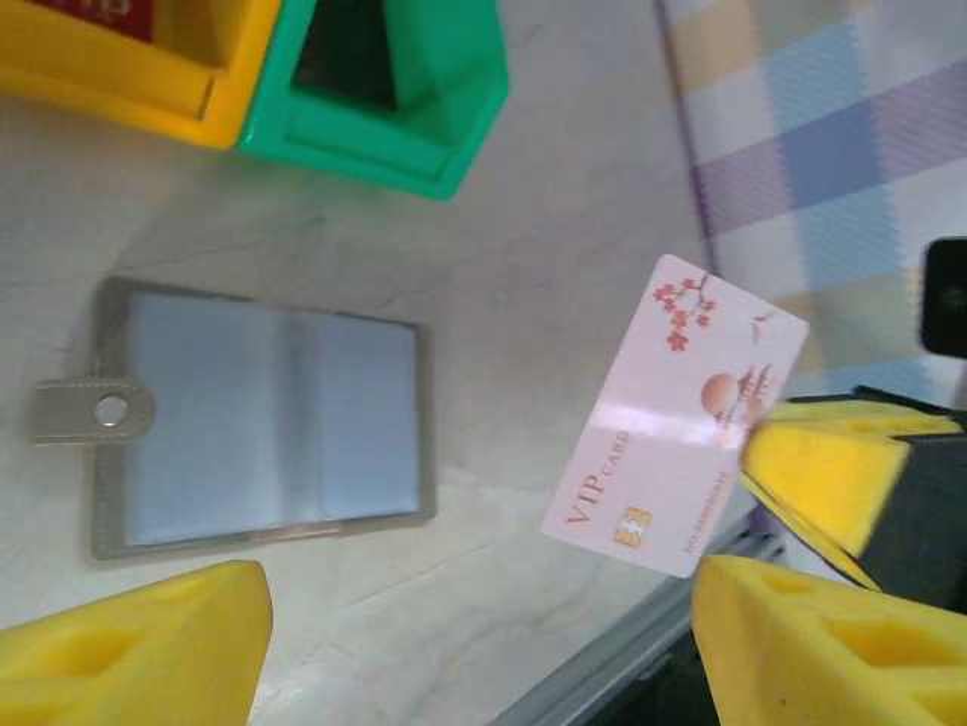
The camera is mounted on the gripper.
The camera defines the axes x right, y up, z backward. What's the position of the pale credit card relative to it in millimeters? (66, 3, -169)
